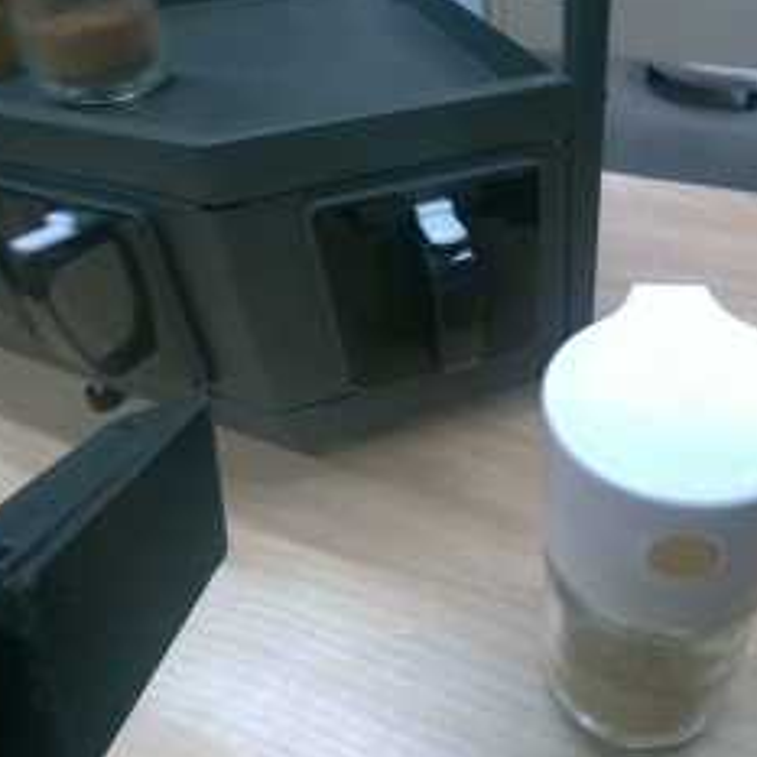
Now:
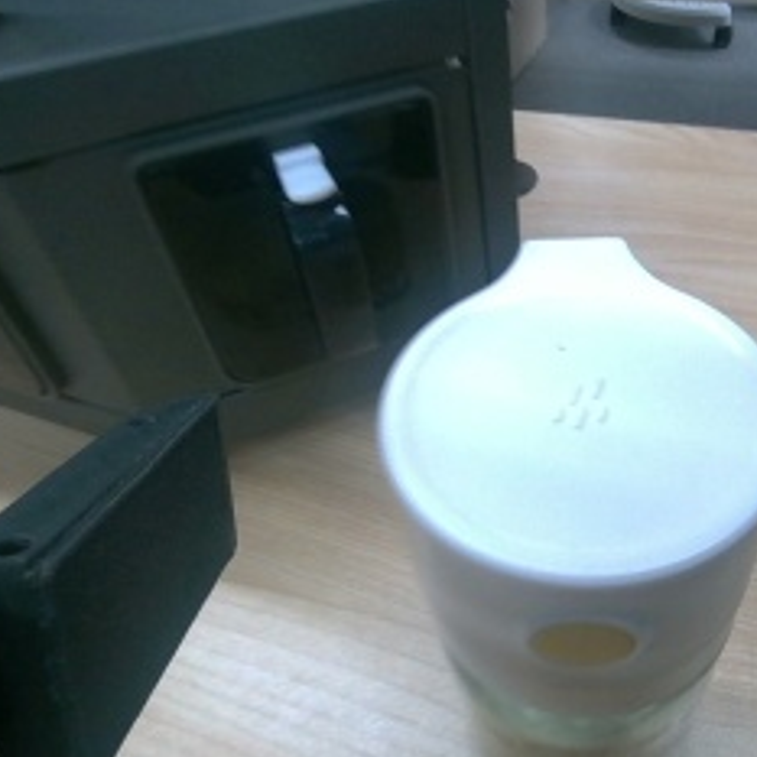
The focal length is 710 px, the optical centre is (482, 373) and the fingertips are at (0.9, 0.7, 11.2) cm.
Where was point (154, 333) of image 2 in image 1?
[297, 335]
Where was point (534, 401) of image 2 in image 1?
[652, 390]
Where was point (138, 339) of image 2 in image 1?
[284, 339]
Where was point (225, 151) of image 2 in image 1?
[381, 200]
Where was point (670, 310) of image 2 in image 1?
[743, 338]
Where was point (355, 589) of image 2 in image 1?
[444, 566]
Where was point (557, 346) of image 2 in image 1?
[665, 357]
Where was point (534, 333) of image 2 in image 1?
[648, 347]
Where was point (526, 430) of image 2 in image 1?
[648, 408]
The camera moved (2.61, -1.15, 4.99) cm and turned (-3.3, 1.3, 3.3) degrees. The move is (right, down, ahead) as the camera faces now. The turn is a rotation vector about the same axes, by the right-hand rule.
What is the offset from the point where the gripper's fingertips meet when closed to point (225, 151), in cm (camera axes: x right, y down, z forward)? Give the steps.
Same point in image 1: (381, 200)
Lens distortion: small
With the camera's turn undone = (381, 200) rotated by (3.3, -1.3, -3.3) degrees = (352, 162)
Disparity in x = 352 - 225 = 127 px
Pixels from centre = 352 - 482 = -130 px
Depth = (focal length × move right - pixels from centre × move ahead) / disparity = (710 × 2.61 - (-130) × 4.99) / 127 = (1853.1 - (-648.7)) / 127 = 2501.8 / 127 = 19.7 cm
Right of the camera = (x - centre x) × depth / focal length = (225 - 482) × 19.7 / 710 = -7.1 cm
Down from the camera = (y - centre y) × depth / focal length = (151 - 373) × 19.7 / 710 = -6.2 cm
Offset = (right, down, depth) - fingertips = (-7.1, -6.2, 19.7) - (0.9, 0.7, 11.2) = (-8.0, -6.9, 8.5) cm
Between the fingers? no
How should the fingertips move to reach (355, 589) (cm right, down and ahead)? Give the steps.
Same point in image 1: (444, 566)
Lens distortion: small
With the camera's turn undone = (444, 566) rotated by (3.3, -1.3, -3.3) degrees = (438, 525)
Disparity in x = 438 - 355 = 83 px
Pixels from centre = 438 - 482 = -44 px
Depth = (focal length × move right - pixels from centre × move ahead) / disparity = (710 × 2.61 - (-44) × 4.99) / 83 = (1853.1 - (-219.56)) / 83 = 2072.66 / 83 = 25.0 cm
Right of the camera = (x - centre x) × depth / focal length = (355 - 482) × 25.0 / 710 = -4.5 cm
Down from the camera = (y - centre y) × depth / focal length = (589 - 373) × 25.0 / 710 = 7.6 cm
Offset = (right, down, depth) - fingertips = (-4.5, 7.6, 25.0) - (0.9, 0.7, 11.2) = (-5.4, 6.9, 13.8) cm
Between the fingers? no
